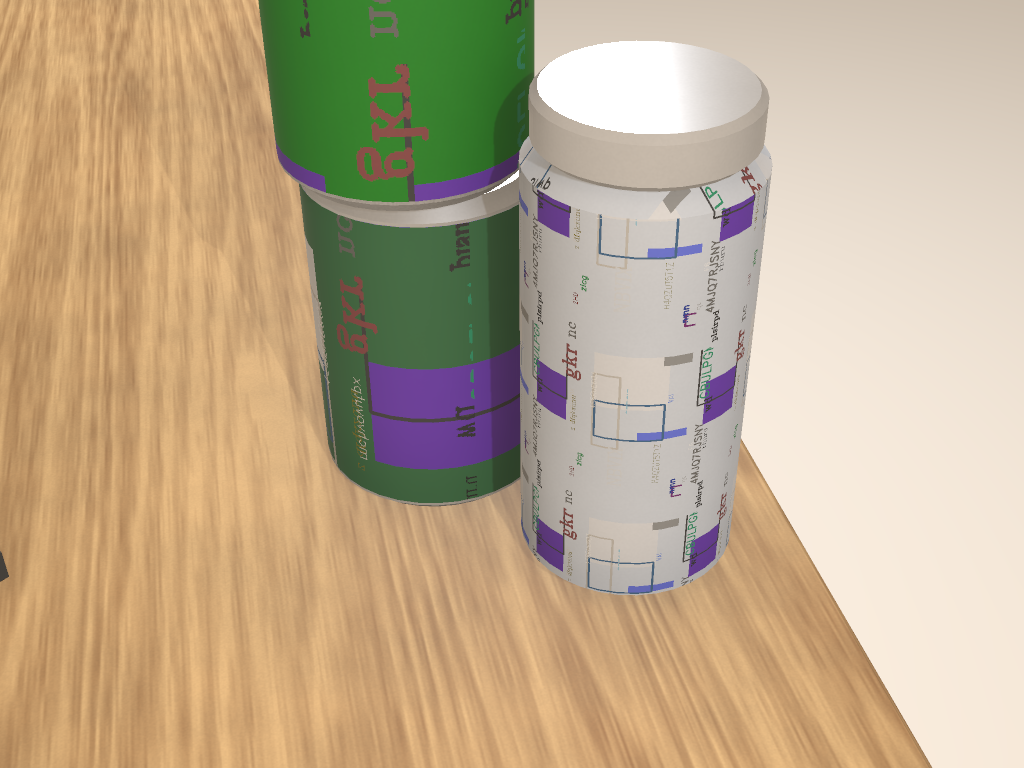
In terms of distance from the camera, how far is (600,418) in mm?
364

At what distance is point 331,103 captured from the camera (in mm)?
353

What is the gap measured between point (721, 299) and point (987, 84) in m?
2.41

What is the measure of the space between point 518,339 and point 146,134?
323 millimetres

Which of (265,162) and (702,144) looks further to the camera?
(265,162)

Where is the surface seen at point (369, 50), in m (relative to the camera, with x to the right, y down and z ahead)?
(-0.035, -0.083, 0.342)

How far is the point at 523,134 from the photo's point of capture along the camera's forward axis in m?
0.38

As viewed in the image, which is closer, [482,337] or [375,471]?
[482,337]

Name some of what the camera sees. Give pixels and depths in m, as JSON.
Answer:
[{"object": "can", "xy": [419, 344], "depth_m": 0.399}]

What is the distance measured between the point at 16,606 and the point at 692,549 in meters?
0.20

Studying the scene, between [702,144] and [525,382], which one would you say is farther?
[525,382]

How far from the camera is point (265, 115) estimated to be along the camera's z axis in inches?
26.63

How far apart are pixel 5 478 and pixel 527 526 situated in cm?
17.8

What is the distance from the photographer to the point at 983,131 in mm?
2384

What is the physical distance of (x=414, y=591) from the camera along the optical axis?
0.41 m

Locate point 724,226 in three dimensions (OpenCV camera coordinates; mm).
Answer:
(52, -38, 333)

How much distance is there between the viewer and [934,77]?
101.13 inches

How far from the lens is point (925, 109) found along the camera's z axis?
245.8 centimetres
